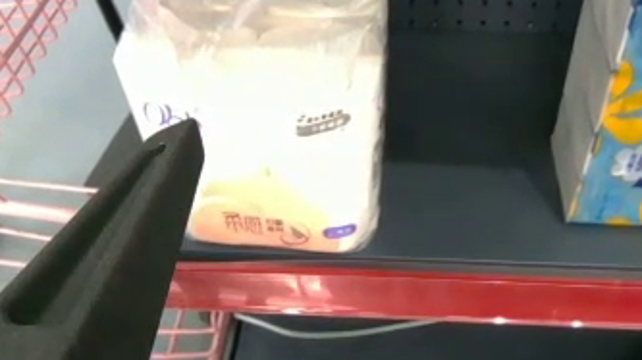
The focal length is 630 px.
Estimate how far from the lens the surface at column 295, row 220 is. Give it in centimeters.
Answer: approximately 45.9 centimeters
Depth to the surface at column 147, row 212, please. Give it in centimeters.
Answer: approximately 10.5 centimeters
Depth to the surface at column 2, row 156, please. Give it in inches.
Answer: approximately 53.2 inches
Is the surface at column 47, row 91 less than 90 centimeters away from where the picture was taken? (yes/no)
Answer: no
